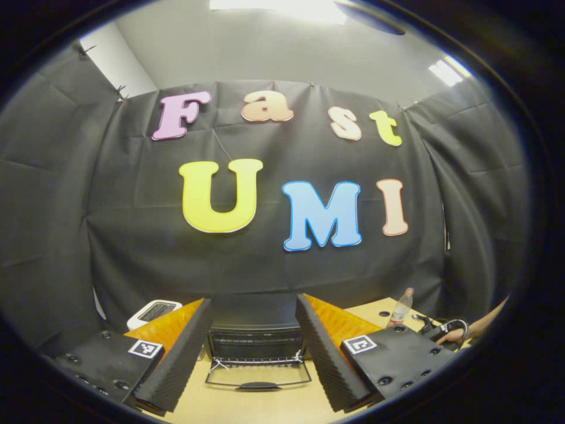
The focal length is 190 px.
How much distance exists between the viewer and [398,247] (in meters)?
0.836

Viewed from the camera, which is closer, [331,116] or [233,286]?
[233,286]

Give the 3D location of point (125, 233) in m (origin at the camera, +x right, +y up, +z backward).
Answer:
(-0.659, -0.104, -0.587)

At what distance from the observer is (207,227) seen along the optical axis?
680 millimetres

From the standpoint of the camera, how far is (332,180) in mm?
803

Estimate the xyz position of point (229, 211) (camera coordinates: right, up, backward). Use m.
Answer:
(-0.209, 0.002, -0.718)

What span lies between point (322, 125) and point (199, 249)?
85.3 cm

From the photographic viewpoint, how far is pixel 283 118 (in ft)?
2.626

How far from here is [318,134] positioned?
0.814 metres

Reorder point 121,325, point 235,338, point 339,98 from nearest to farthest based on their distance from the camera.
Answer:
point 235,338, point 121,325, point 339,98

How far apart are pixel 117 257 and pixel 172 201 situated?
40.4cm

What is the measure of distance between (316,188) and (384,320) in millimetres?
716

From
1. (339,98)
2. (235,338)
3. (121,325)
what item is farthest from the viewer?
(339,98)

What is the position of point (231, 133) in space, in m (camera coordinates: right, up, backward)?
(-0.218, 0.405, -0.758)

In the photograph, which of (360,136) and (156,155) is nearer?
(156,155)

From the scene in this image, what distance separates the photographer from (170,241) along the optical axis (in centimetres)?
64.8

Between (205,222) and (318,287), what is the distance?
0.568 m

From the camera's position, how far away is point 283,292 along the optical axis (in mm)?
730

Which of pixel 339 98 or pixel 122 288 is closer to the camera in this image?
pixel 122 288

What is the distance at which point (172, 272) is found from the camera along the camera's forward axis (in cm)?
63.9

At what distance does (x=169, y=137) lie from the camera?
0.700 meters

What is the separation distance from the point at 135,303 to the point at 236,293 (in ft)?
1.688

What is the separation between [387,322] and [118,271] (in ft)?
3.947
